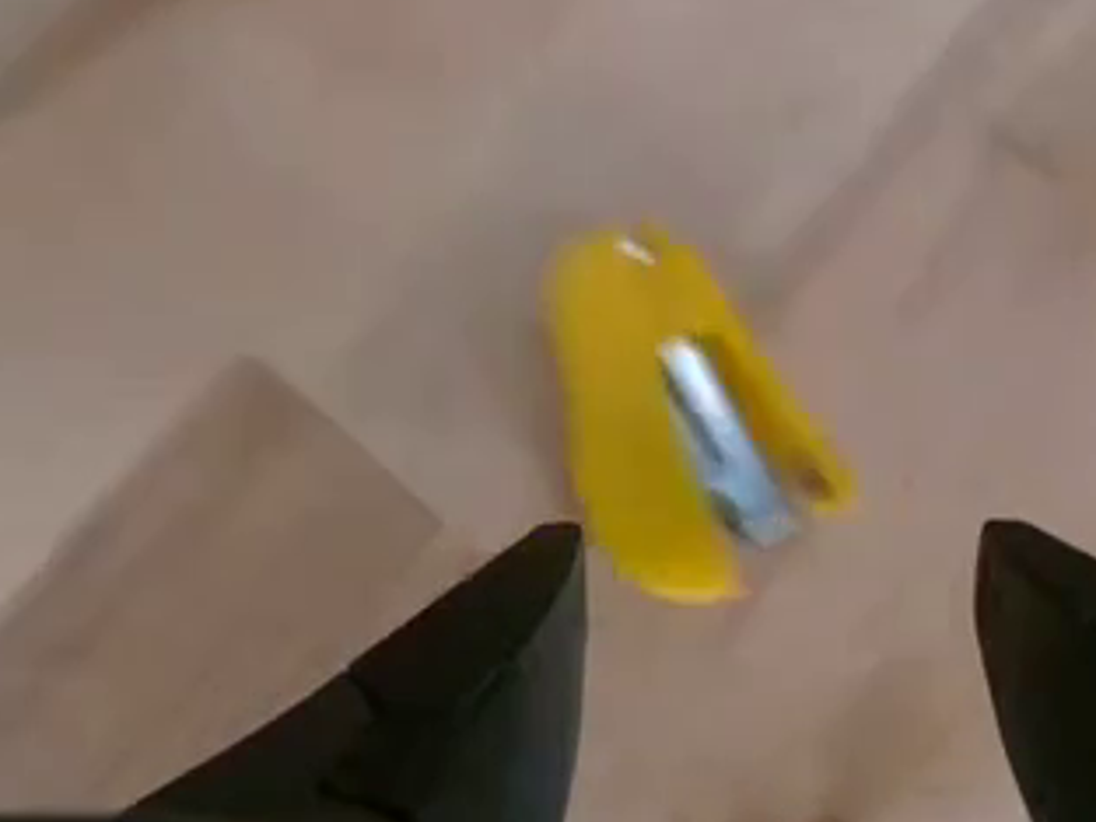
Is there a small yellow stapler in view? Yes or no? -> yes
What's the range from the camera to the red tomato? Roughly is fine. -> I can't spot any red tomato.
